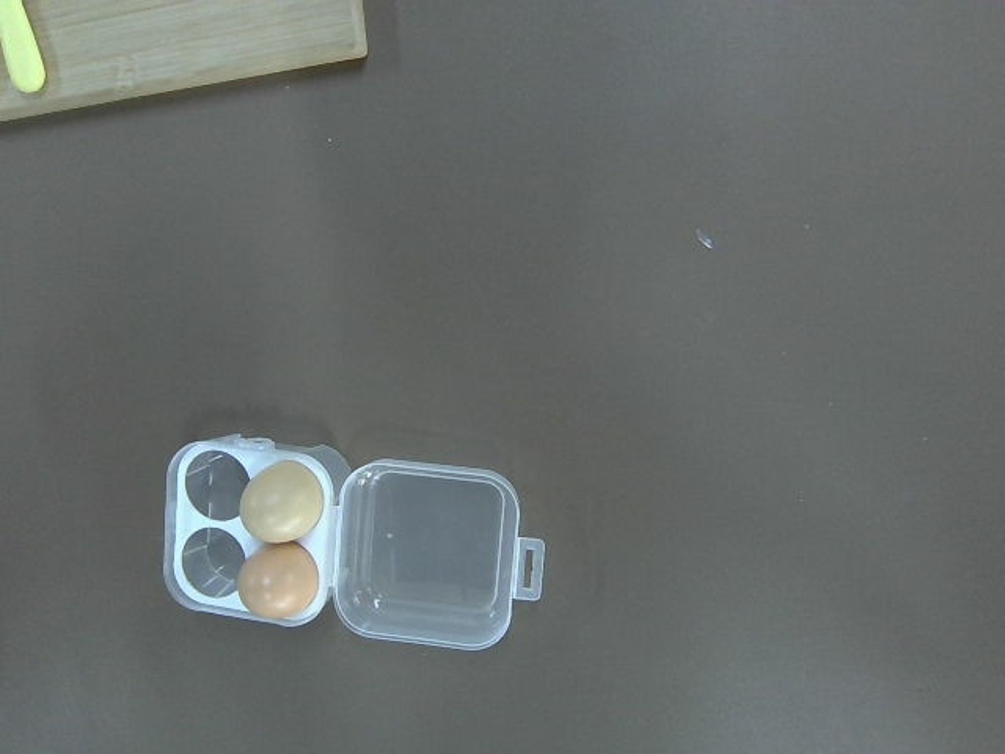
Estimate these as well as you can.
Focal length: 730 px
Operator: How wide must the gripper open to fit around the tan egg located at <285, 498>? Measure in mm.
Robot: 44 mm
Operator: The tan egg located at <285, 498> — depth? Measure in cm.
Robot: 39.3 cm
